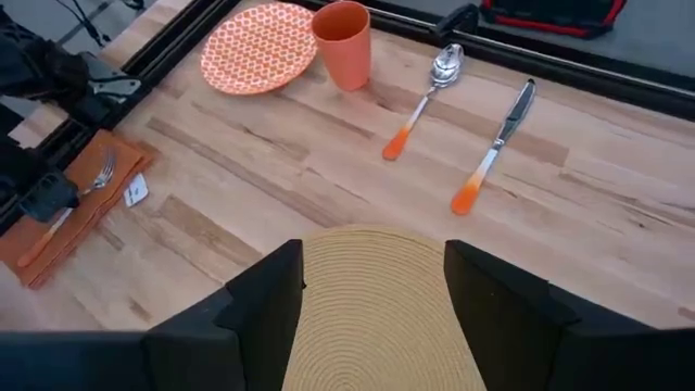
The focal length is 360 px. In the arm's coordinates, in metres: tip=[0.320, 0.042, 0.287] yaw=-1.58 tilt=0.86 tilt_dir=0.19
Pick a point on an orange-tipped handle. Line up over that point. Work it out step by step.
Orange-tipped handle: at (467, 196)
Spot straight below the gripper: (417, 344)
Offset right in the picture ~ 0.073 m
Offset up in the picture ~ 0.167 m
Picture right, in the arm's axes = (cos(yaw), sin(yaw)) = (cos(-1.58), sin(-1.58)) = (-0.009, -1.000)
Picture up, in the arm's axes = (-sin(yaw), cos(yaw)) = (1.000, -0.009)
Move = offset right * picture right + offset up * picture up = 0.073 * (-0.009, -1.000) + 0.167 * (1.000, -0.009) = (0.166, -0.075) m
Goal = tip + move = (0.320, 0.042) + (0.166, -0.075) = (0.486, -0.033) m
Length of the move = sqrt(0.166**2 + (-0.075)**2) = 0.182 m
Already lined up (within 0.02 m)? 0.182 >= 0.02, so no
